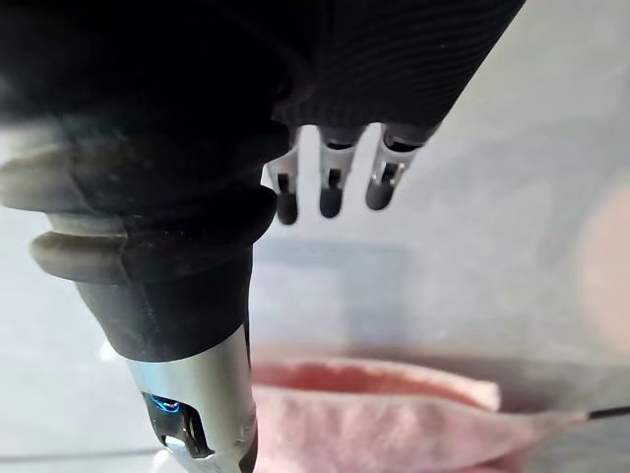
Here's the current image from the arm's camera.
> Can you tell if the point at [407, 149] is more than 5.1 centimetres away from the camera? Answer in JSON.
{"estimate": true}
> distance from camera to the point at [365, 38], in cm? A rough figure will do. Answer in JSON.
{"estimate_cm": 6}
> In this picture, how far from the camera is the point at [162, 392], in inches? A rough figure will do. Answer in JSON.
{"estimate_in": 3}
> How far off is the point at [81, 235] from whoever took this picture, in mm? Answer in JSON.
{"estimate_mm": 50}
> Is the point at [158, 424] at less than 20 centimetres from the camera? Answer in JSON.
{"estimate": true}
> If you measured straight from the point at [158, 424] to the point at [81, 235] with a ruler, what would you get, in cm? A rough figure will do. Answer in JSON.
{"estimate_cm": 5}
